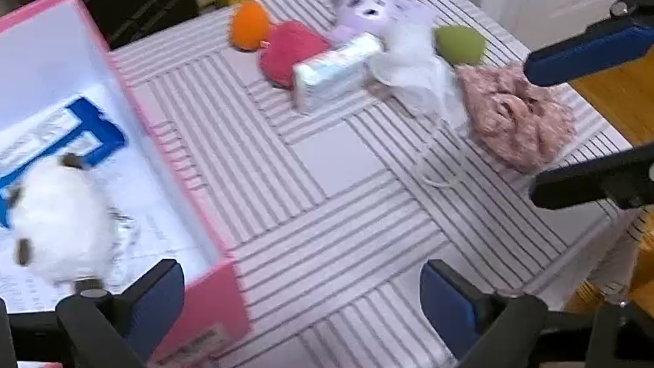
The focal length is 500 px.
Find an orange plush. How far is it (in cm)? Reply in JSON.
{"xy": [248, 28], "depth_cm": 44.3}
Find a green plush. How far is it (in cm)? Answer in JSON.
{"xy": [459, 46], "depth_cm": 42.4}
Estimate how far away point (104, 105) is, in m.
0.422
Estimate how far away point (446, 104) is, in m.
0.419
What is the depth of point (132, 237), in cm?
34.1
